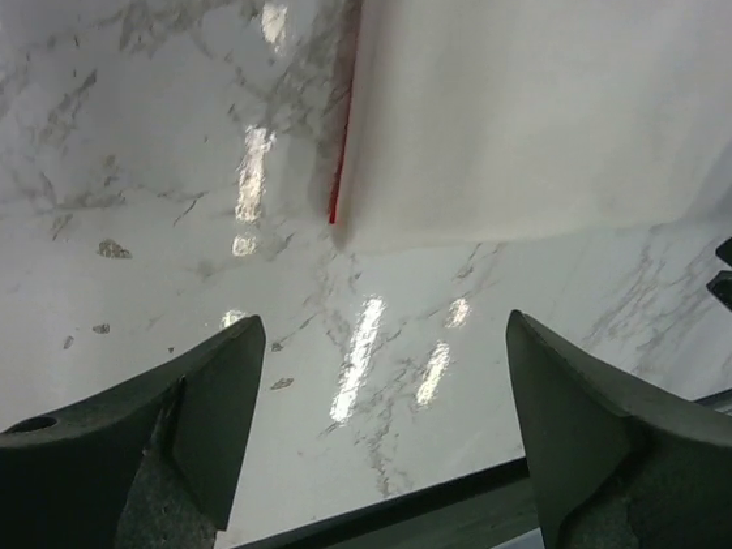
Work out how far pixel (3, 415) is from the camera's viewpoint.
19.2 centimetres.
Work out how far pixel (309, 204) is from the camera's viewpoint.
19.2 centimetres.
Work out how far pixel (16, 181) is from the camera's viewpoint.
14.8 centimetres.
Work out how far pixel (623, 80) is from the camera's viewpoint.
19.6 centimetres.
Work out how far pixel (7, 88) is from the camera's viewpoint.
13.4 centimetres.
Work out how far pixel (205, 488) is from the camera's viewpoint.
10.4 centimetres.
